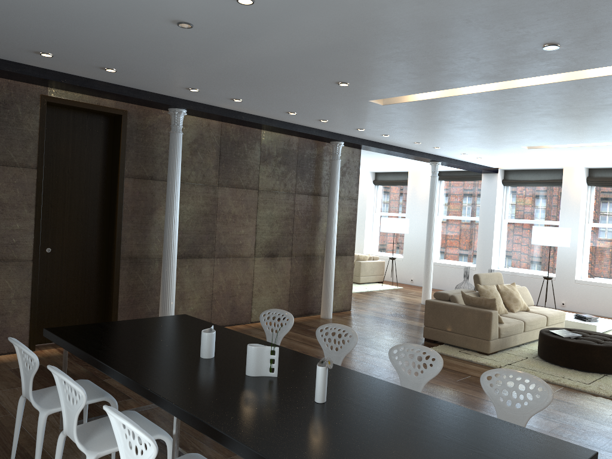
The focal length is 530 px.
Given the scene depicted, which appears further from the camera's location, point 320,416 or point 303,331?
point 303,331

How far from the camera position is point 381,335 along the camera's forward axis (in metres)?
7.67

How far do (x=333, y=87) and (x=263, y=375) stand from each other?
3.31 meters

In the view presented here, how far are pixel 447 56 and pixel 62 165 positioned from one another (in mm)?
4454

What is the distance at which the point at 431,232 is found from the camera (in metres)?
10.7

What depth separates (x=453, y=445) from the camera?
90.1 inches

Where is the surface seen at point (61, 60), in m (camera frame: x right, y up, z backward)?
(-2.30, 1.59, -4.98)

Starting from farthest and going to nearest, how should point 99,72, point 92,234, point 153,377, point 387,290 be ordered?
1. point 387,290
2. point 92,234
3. point 99,72
4. point 153,377

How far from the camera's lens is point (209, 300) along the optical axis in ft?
24.3

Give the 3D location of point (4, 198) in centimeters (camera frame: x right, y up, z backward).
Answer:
(-316, 33, -555)

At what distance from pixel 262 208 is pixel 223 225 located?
0.73 metres

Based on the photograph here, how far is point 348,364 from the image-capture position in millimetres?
6080

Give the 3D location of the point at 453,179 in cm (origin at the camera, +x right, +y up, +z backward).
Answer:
(371, 125, -1329)

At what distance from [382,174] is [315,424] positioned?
42.5 ft

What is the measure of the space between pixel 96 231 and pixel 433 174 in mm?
6750

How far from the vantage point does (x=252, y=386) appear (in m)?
2.89

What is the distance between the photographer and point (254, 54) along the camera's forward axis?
175 inches

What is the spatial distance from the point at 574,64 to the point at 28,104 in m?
5.29

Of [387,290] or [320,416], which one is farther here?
[387,290]

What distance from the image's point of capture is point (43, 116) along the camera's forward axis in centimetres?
576

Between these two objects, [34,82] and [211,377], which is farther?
[34,82]

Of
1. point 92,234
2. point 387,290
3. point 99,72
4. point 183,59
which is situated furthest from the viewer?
point 387,290

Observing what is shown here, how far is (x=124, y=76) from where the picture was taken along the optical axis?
215 inches
